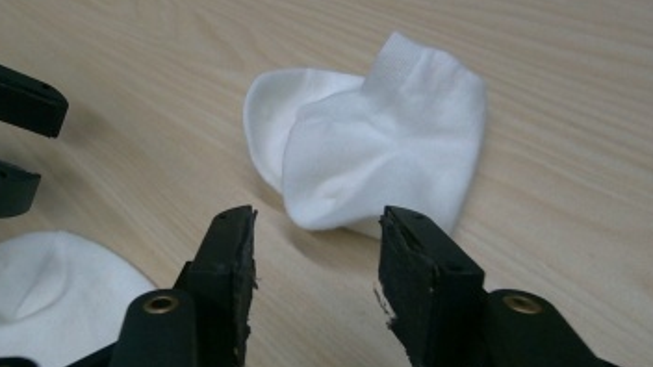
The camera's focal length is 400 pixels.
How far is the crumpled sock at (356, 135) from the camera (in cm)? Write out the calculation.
Actual size ≈ 9.8 cm
Opposite edges: (247, 135), (483, 135)
Apparent size = 483 - 247 = 236 px
Depth = focal length × actual size / apparent size = 400 × 9.8 / 236 = 16.6 cm
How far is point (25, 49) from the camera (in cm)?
26.6
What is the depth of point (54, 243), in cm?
17.9
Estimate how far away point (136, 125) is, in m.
0.215
